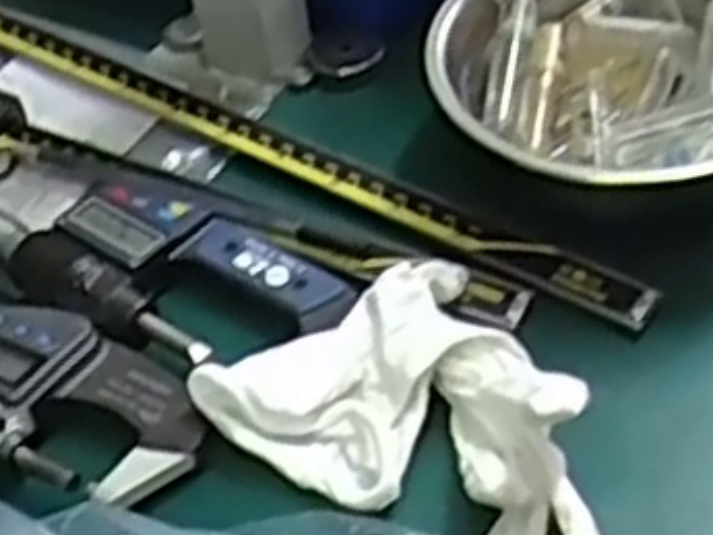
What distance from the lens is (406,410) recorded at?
38.7cm

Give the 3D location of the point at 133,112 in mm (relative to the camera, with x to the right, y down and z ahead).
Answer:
(-83, -57, 517)

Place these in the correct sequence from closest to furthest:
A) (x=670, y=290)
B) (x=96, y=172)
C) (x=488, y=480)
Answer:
(x=488, y=480) < (x=670, y=290) < (x=96, y=172)

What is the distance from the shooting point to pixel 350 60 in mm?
524

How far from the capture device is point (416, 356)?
38.8 cm

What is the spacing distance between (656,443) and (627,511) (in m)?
0.029

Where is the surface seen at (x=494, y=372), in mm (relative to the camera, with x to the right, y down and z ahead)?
(40, 30, 390)

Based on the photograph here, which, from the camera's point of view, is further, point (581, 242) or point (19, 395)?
point (581, 242)

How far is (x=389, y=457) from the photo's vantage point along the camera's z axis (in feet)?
1.240

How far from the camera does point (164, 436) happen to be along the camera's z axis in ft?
1.300

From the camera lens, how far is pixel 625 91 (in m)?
0.451

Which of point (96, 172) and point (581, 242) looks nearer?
point (581, 242)

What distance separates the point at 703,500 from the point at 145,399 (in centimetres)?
16.6

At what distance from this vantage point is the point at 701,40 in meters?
0.464

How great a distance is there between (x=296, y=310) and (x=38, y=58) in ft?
0.611

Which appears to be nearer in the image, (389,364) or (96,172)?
(389,364)

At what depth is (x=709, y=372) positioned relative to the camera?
0.411m

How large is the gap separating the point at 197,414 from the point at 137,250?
71 mm

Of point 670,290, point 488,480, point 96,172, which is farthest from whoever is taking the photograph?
point 96,172

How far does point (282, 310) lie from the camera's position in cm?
43.0

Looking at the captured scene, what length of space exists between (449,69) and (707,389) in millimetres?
133

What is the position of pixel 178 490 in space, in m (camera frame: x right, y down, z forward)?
(-0.051, 0.065, 0.392)

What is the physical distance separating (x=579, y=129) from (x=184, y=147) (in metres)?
0.147
